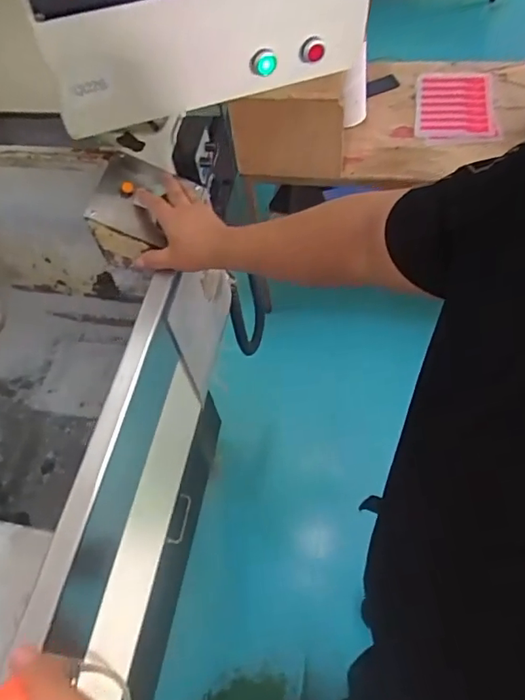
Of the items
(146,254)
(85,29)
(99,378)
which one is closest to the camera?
(85,29)

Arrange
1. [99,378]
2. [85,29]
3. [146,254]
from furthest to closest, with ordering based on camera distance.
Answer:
[99,378]
[146,254]
[85,29]

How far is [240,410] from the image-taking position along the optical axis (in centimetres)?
134.3

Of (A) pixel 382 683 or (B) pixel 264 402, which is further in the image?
(B) pixel 264 402

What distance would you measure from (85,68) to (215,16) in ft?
0.532

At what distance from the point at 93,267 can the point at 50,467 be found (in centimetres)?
37.0

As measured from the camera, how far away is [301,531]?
1.365 m

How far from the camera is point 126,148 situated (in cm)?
72.8

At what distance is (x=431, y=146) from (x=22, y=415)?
3.617 ft

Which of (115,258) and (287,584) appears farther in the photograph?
(287,584)

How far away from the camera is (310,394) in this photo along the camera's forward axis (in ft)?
4.484

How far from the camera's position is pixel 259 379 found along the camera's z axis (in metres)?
1.333

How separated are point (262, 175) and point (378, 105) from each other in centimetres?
39.1

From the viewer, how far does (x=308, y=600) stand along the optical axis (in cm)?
131.2

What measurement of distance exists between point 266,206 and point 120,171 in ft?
3.209

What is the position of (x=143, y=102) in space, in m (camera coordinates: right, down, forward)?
(-0.149, -0.309, 0.655)

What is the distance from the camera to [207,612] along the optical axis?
4.187ft

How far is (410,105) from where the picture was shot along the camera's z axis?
1.392 m

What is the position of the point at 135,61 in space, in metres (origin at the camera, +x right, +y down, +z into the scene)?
(-0.149, -0.340, 0.621)

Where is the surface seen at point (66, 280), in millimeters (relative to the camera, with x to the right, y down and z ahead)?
(-384, -135, 1030)

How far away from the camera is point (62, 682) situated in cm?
33.2

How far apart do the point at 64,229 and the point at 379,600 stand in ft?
2.587

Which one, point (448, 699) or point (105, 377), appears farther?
point (105, 377)
